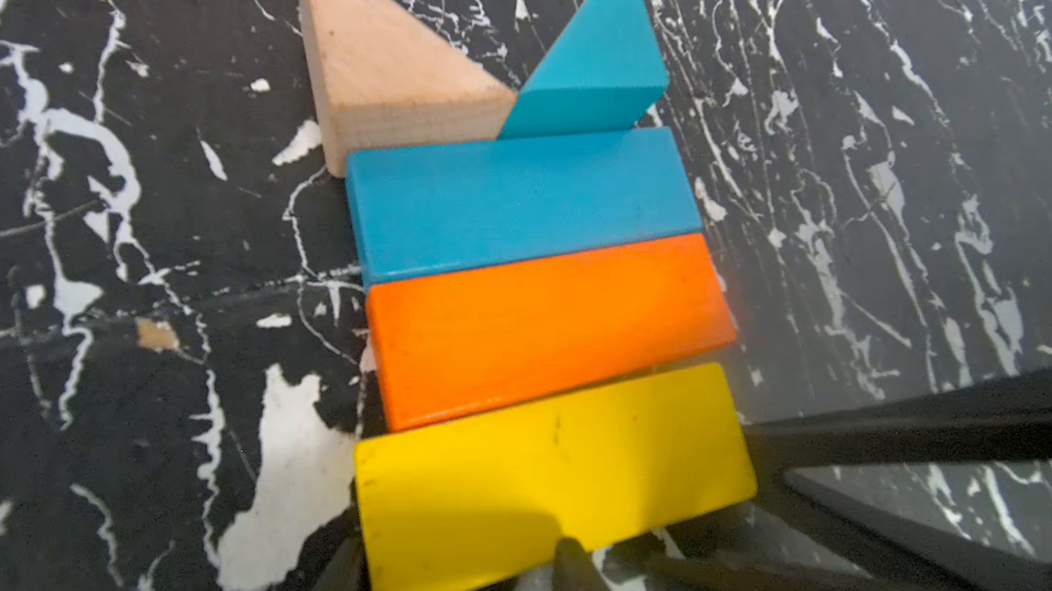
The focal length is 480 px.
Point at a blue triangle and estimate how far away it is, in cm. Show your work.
Pixel: (600, 80)
Opposite edges: (557, 39), (650, 105)
Apparent size = sqrt((650 - 557)^2 + (105 - 39)^2) = 114 px
True size: about 2.3 cm
Distance = focal length * true size / apparent size = 480 * 2.3 / 114 = 9.7 cm
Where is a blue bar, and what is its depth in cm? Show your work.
Pixel: (453, 207)
Opposite edges: (513, 139), (532, 258)
Apparent size = sqrt((532 - 513)^2 + (258 - 139)^2) = 121 px
True size: about 2.4 cm
Distance = focal length * true size / apparent size = 480 * 2.4 / 121 = 9.5 cm
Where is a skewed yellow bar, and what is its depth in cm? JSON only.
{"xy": [600, 463], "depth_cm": 8.8}
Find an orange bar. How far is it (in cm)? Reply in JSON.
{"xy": [495, 336], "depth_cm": 9.1}
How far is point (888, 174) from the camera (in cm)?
17.5
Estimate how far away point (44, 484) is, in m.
0.089
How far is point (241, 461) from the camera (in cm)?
9.8
